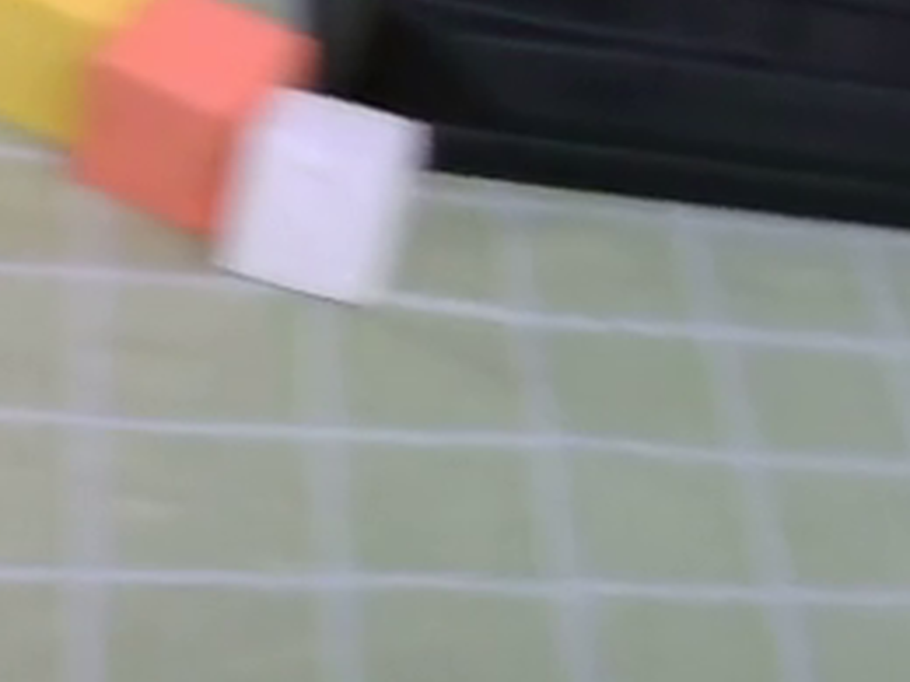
Q: teleop here, will the white cube located at <320, 197> fit between the pads at 2.3 inches open? Write 1 for yes and 0 for no.
A: 1
